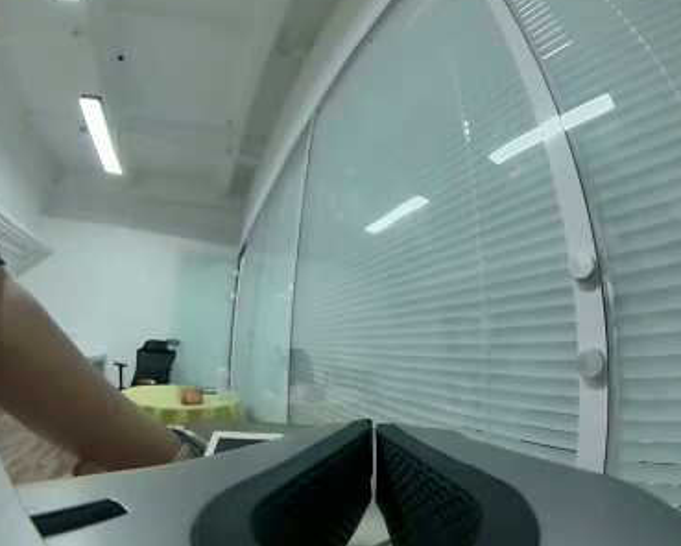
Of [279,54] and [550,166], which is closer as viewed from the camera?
[550,166]

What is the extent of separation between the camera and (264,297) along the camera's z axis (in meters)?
1.71

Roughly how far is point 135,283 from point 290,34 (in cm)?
316.0

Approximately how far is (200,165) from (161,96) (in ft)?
3.39

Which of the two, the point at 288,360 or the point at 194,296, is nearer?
the point at 288,360

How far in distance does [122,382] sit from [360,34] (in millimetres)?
3922

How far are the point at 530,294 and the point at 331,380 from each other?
610 mm

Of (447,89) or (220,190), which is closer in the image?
(447,89)

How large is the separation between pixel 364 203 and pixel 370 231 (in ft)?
0.33

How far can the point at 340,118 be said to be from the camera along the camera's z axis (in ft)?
3.53

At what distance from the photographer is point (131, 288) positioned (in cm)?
305.5

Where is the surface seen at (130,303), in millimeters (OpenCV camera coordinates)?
(-2570, 347, 3003)

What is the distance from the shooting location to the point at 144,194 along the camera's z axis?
132.01 inches

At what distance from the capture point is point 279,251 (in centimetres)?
154.0

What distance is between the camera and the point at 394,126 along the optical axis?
692 millimetres

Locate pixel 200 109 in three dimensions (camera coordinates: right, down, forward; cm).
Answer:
(-146.3, -166.5, 251.7)

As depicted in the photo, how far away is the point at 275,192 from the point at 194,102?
160.6cm

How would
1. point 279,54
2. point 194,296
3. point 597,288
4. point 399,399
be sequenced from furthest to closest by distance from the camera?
point 194,296 > point 279,54 > point 399,399 > point 597,288

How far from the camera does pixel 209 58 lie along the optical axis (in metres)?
2.00

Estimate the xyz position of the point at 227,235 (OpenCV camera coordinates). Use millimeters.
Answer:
(-1491, -501, 3582)

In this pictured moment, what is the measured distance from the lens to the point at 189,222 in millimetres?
3462

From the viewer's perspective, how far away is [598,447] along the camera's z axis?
189 millimetres

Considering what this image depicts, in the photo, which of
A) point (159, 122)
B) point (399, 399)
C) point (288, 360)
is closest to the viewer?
point (399, 399)
